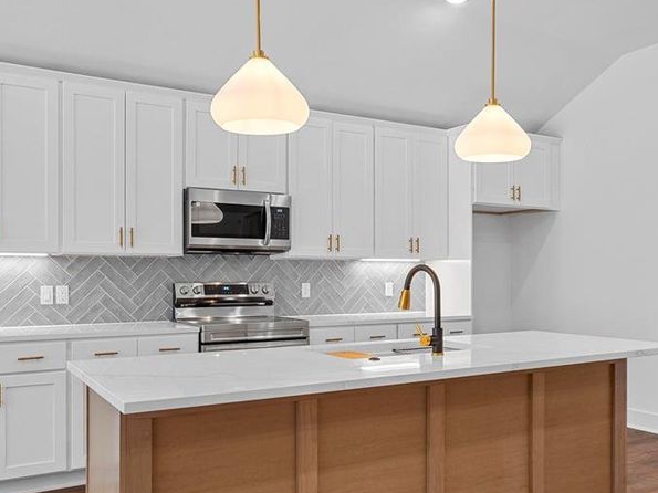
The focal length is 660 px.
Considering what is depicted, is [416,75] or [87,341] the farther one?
[416,75]

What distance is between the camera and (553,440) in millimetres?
2970

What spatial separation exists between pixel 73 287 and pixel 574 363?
3.20 meters

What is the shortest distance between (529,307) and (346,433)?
426 cm

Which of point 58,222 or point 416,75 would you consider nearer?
point 58,222

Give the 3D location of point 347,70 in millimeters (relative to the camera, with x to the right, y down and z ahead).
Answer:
(140, -1267, 4841)

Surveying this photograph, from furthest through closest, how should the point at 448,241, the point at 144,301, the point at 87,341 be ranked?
the point at 448,241, the point at 144,301, the point at 87,341

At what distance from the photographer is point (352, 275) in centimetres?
552

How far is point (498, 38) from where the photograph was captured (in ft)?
15.7

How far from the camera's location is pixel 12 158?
398cm

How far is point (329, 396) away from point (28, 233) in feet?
8.09

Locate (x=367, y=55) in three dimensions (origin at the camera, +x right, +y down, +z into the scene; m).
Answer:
(0.28, -1.34, 4.73)

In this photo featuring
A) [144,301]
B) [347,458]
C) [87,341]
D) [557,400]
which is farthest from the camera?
[144,301]

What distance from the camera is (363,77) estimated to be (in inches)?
196

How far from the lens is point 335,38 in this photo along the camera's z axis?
4.50m

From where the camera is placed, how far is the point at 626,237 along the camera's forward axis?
530 centimetres

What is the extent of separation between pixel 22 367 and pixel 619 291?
4.41 metres

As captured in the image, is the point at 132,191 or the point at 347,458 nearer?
the point at 347,458

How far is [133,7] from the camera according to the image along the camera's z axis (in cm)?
393

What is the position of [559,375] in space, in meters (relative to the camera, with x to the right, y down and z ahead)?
(1.07, 0.60, 3.00)

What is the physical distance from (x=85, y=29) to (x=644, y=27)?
12.6 feet

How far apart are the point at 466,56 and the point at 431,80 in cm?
33

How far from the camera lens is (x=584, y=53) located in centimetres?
521
